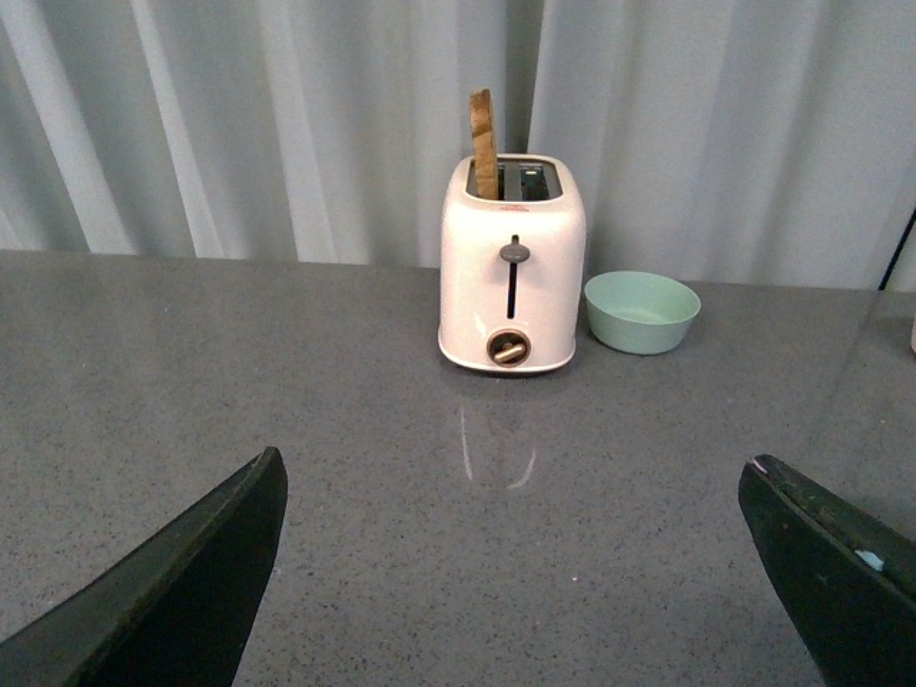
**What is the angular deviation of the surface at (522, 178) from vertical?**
~87 deg

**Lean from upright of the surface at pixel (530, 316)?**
~1 deg

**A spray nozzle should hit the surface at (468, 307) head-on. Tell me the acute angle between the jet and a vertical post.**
~90 deg

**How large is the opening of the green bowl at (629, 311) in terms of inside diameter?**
~4.8 inches

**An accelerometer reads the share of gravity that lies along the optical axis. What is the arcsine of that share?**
~31 deg

